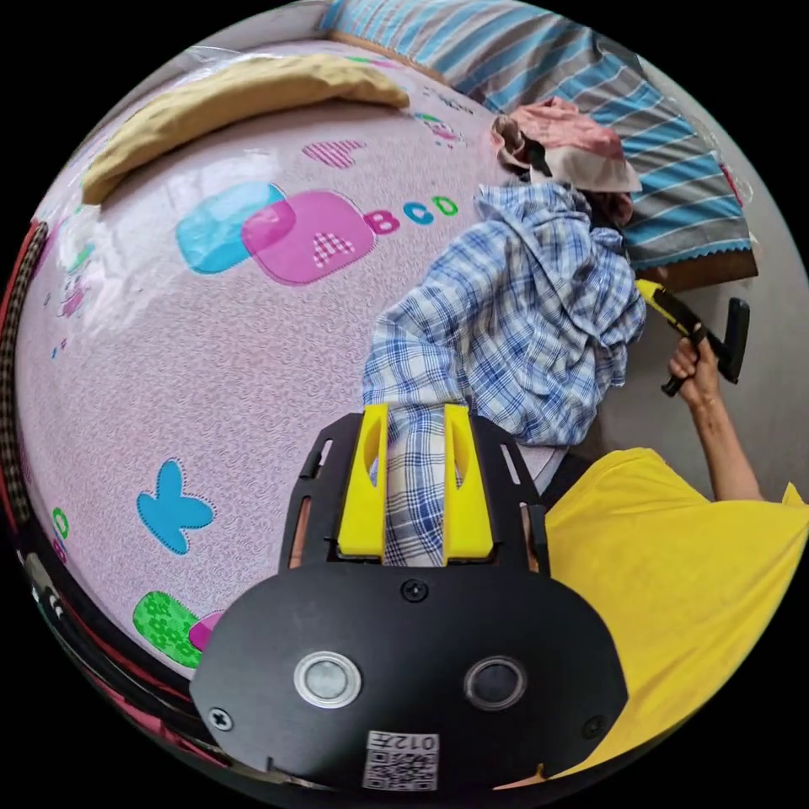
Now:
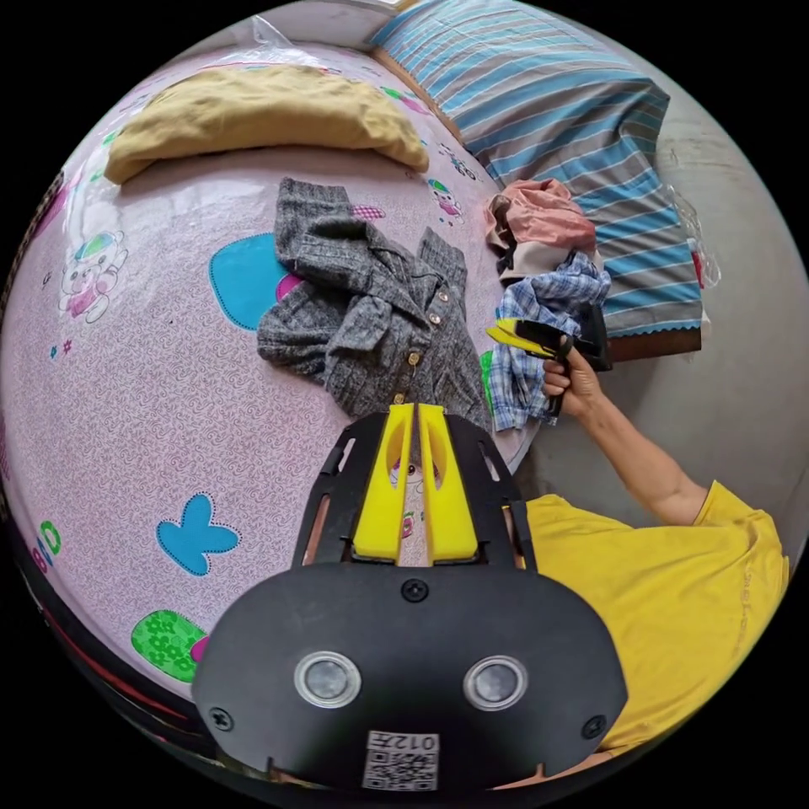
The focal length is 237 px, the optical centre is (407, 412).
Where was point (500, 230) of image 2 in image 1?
[513, 150]
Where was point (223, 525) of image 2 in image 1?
[195, 496]
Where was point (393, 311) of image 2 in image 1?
moved
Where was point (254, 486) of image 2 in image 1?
[223, 447]
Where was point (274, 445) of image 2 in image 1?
[241, 395]
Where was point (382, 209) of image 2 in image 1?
[361, 140]
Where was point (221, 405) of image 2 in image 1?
[184, 357]
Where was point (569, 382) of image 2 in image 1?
moved
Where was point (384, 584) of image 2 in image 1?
on the gripper
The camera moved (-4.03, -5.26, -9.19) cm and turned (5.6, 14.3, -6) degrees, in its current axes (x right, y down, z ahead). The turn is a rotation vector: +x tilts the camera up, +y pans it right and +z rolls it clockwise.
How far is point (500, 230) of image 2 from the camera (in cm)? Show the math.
Match in image 1: (513, 150)
Lens distortion: too large to triangulate
Estimated depth ≈ 53.1 cm
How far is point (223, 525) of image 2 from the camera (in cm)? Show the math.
Match in image 1: (195, 496)
Lens distortion: too large to triangulate
Estimated depth ≈ 19.0 cm
